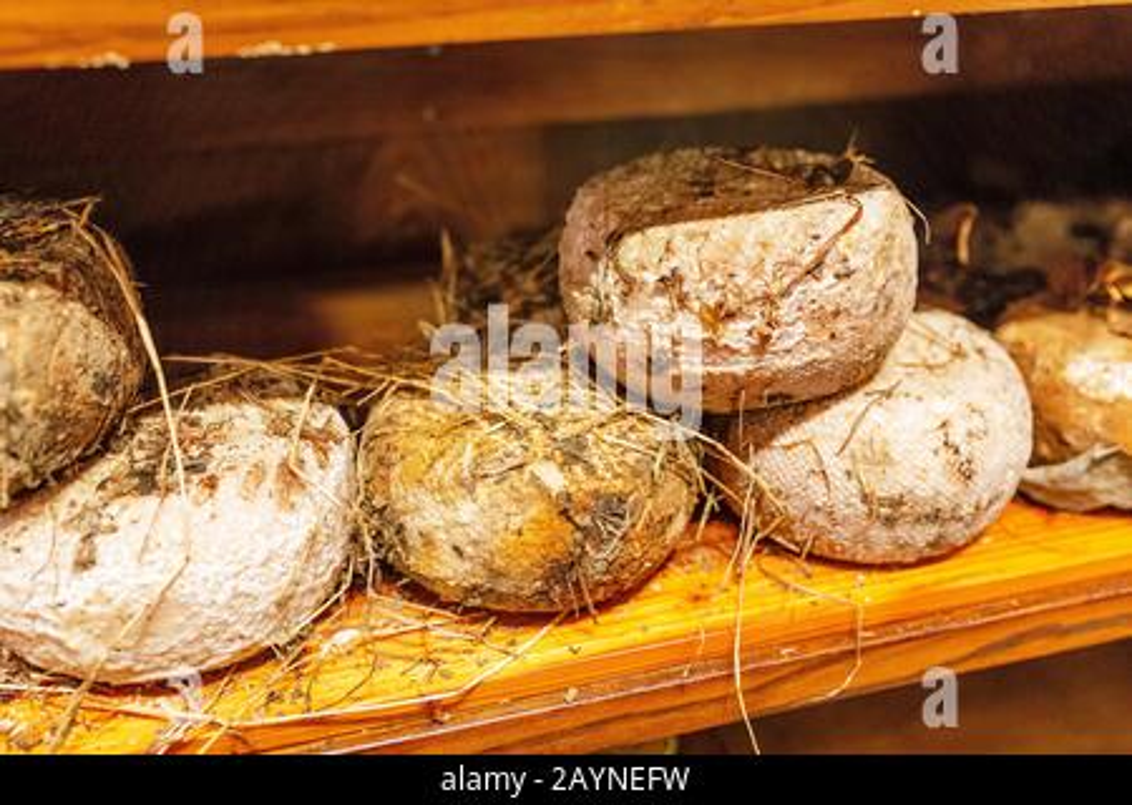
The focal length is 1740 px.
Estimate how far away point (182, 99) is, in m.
1.091
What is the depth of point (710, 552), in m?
0.947
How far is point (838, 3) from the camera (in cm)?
77.7
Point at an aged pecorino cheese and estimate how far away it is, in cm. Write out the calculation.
Pixel: (740, 270)
Endpoints: (562, 260), (914, 280)
Span in the image = √((914 - 562)² + (280 - 260)²) = 353 px
Real span ≈ 17.0 cm
Depth = focal length · real span / span in the image = 1740 · 17.0 / 353 = 83.8 cm
